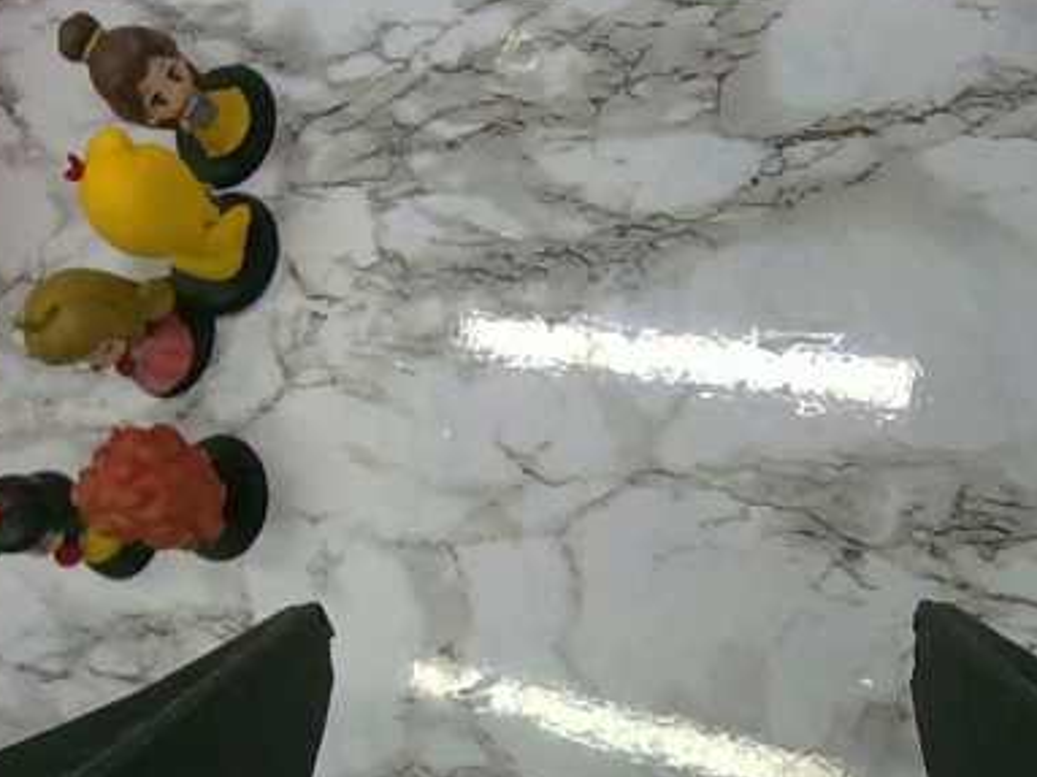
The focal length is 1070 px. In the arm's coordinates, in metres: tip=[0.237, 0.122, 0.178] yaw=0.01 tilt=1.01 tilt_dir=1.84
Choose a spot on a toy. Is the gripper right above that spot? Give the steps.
Toy: at (150, 207)
Spot straight below the gripper: (864, 605)
Gap right in the image ≈ -0.215 m
Gap up in the image ≈ 0.130 m
Image right, in the arm's axes = (cos(yaw), sin(yaw)) = (cos(0.01), sin(0.01)) = (1.000, 0.010)
Image up, in the arm's axes = (-sin(yaw), cos(yaw)) = (-0.010, 1.000)
Move = gap right * image right + gap up * image up = -0.215 * (1.000, 0.010) + 0.130 * (-0.010, 1.000) = (-0.216, 0.128) m
Goal = tip + move = (0.237, 0.122) + (-0.216, 0.128) = (0.021, 0.250) m
Length of the move = sqrt((-0.216)^2 + 0.128^2) = 0.251 m
Lined up (within 0.02 m)? 0.251 >= 0.02, so no
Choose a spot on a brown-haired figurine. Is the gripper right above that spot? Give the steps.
Brown-haired figurine: at (223, 112)
Spot straight below the gripper: (864, 605)
Gap right in the image ≈ -0.219 m
Gap up in the image ≈ 0.177 m
Image right, in the arm's axes = (cos(yaw), sin(yaw)) = (cos(0.01), sin(0.01)) = (1.000, 0.010)
Image up, in the arm's axes = (-sin(yaw), cos(yaw)) = (-0.010, 1.000)
Move = gap right * image right + gap up * image up = -0.219 * (1.000, 0.010) + 0.177 * (-0.010, 1.000) = (-0.221, 0.175) m
Goal = tip + move = (0.237, 0.122) + (-0.221, 0.175) = (0.016, 0.297) m
Length of the move = sqrt((-0.221)^2 + 0.175^2) = 0.282 m
Lined up (within 0.02 m)? 0.282 >= 0.02, so no
